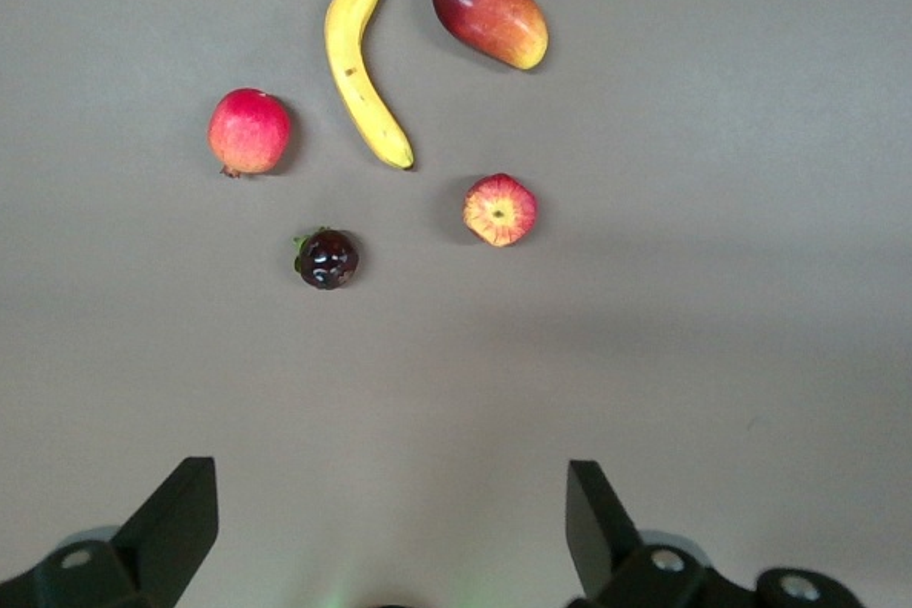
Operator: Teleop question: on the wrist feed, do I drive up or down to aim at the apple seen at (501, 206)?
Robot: Up
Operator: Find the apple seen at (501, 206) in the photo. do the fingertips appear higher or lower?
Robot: Lower
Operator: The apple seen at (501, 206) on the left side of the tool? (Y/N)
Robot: N
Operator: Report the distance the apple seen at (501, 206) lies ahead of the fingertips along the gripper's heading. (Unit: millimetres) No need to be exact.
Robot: 401 mm
